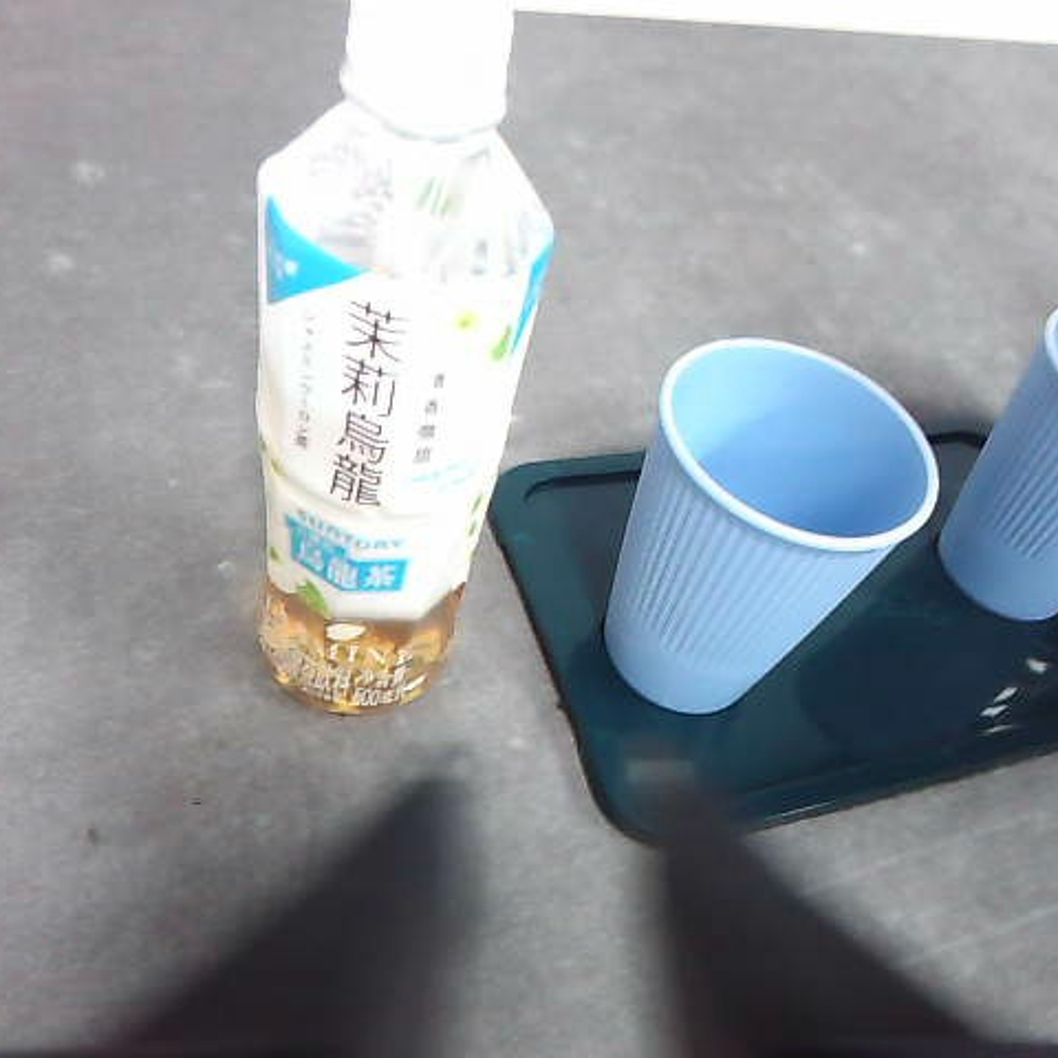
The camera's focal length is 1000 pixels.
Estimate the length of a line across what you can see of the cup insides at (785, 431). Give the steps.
Physical span ≈ 8.2 cm
Edge pixels: (670, 374), (929, 503)
Span in the image = √((929 - 670)² + (503 - 374)²) = 289 px
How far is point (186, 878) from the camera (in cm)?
27.9
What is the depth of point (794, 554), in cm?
26.5
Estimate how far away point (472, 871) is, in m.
0.298
